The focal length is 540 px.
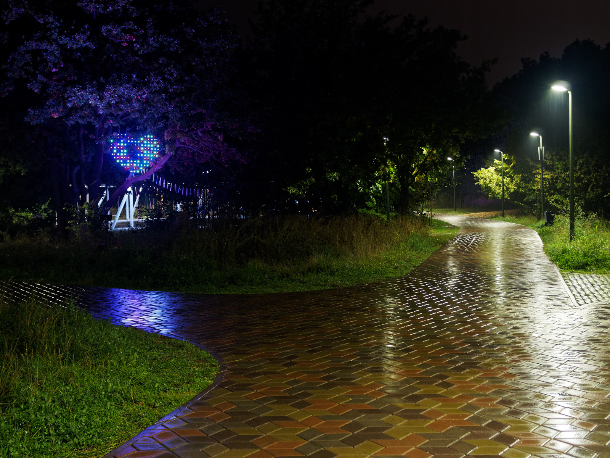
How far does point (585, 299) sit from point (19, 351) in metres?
9.47

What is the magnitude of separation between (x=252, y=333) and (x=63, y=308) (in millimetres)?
2706

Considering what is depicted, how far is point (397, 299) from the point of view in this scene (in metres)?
10.7

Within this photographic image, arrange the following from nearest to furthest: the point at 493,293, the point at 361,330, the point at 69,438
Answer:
1. the point at 69,438
2. the point at 361,330
3. the point at 493,293

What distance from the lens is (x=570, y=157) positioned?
18703 mm

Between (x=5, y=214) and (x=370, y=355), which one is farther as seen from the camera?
(x=5, y=214)

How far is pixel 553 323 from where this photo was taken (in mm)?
8273

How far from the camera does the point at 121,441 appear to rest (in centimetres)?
430

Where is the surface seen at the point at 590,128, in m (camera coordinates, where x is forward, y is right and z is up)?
(41.59, 21.80, 7.70)

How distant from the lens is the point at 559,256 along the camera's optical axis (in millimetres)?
15852

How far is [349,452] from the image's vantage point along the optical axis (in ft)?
13.2

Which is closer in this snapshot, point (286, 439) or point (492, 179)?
point (286, 439)

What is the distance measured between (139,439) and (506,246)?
18.9 meters

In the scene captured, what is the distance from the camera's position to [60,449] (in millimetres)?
4062

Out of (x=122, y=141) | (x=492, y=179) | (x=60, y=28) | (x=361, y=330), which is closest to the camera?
(x=361, y=330)

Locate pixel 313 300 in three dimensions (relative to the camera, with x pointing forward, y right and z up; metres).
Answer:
(10.59, 0.17, -1.39)

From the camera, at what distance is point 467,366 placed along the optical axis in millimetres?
6160

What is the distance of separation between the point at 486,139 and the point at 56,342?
124 feet

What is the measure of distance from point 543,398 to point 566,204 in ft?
132

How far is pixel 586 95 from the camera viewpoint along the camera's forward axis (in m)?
43.9

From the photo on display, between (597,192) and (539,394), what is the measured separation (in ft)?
131

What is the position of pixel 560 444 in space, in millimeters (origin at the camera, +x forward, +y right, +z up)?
(4082, 1914, -1611)
